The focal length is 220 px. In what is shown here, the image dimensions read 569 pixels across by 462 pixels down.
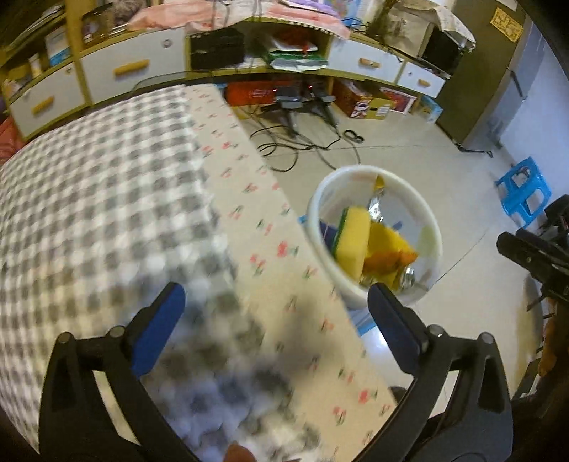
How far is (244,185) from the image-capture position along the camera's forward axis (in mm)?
224

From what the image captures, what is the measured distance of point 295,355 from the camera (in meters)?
0.145

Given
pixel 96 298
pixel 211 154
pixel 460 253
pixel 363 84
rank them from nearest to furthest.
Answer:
pixel 96 298
pixel 211 154
pixel 460 253
pixel 363 84

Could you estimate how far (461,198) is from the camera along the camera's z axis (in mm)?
801

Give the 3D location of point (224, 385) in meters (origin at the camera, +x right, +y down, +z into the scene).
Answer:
(-0.036, 0.116, 0.121)

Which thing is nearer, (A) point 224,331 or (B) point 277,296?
(A) point 224,331

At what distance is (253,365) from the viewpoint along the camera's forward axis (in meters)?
0.133

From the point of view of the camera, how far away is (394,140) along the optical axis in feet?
2.990

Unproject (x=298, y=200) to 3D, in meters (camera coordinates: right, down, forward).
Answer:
(0.065, -0.064, 0.618)

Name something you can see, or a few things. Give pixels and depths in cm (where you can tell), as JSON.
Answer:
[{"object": "desk", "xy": [106, 198], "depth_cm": 18.4}, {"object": "white bucket", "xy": [320, 256], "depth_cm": 20.0}, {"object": "blue stool", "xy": [526, 192]}]

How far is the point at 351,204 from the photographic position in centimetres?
33.2

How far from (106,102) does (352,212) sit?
2.767 feet

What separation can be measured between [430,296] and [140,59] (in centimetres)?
116.8

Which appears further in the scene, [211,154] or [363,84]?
[363,84]

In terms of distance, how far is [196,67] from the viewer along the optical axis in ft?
1.891

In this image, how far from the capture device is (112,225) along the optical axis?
0.171 metres

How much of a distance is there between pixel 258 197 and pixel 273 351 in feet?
0.473
